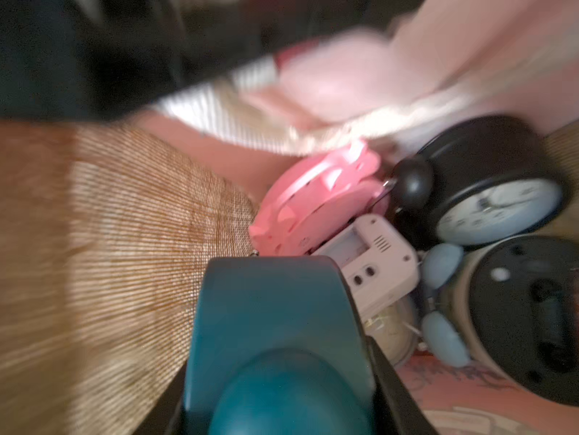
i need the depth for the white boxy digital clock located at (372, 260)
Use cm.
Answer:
16.6 centimeters
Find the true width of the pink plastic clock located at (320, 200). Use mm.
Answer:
90 millimeters
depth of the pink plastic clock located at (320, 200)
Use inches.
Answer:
6.0 inches
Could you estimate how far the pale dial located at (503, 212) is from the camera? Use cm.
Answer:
15.3 centimeters
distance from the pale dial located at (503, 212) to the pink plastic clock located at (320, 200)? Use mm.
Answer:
116 millimeters
